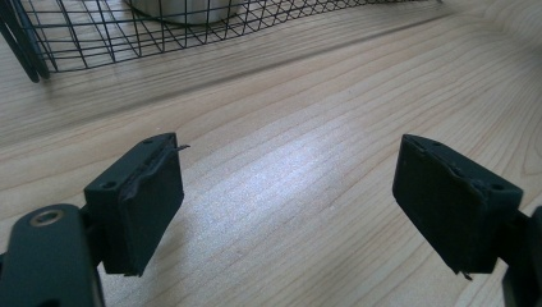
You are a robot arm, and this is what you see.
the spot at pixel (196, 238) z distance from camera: 11.5 centimeters
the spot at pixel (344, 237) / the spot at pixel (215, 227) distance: 5.9 centimeters
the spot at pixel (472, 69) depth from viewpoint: 23.5 centimeters
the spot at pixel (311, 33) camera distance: 21.2 centimeters
